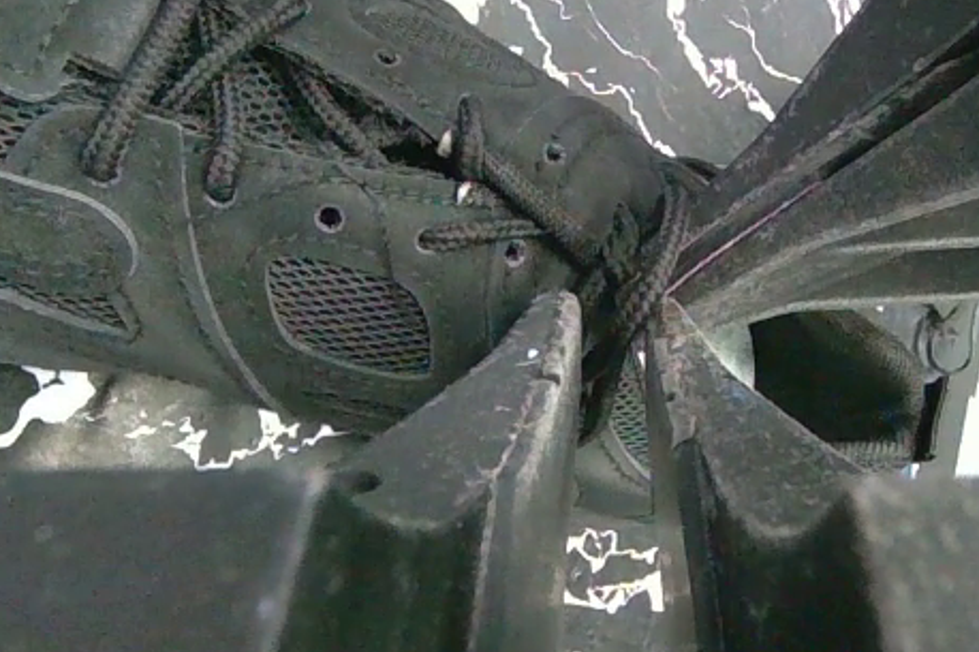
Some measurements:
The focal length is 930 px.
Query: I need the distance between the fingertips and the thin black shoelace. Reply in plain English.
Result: From the end effector fingertips to the thin black shoelace it is 0.8 centimetres.
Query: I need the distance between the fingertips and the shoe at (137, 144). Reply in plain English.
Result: From the end effector fingertips to the shoe at (137, 144) it is 7.3 centimetres.
